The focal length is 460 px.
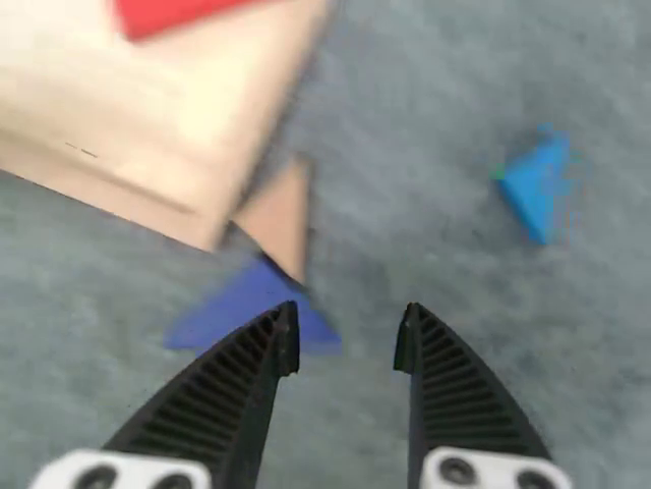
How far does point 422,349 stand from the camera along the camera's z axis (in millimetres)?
107

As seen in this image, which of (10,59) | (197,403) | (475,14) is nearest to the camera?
(197,403)

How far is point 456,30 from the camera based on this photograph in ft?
0.621

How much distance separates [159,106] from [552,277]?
0.576ft

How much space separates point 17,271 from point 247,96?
0.104 meters

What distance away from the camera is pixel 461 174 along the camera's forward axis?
0.192 metres

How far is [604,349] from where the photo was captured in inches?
8.23

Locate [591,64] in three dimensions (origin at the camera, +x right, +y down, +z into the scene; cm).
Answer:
(11.2, -7.9, 20.1)

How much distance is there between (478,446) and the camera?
80 millimetres

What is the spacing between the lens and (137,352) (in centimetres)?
17.2

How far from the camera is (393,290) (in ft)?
0.622

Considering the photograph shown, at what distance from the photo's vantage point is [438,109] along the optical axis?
0.621 ft

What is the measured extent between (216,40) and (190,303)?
3.88 inches

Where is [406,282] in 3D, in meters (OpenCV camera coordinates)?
(0.029, 0.016, 0.191)

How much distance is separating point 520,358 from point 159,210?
0.530ft

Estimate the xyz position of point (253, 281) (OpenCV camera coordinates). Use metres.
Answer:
(-0.030, 0.014, 0.170)

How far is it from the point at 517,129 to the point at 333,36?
0.086 meters

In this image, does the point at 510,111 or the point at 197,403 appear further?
the point at 510,111

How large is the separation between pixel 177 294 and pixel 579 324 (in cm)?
17.2

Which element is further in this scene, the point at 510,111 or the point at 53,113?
the point at 510,111

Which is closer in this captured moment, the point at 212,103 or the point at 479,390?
the point at 479,390

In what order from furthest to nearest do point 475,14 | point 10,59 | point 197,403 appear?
point 475,14, point 10,59, point 197,403

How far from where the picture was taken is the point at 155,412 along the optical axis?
8.4 centimetres
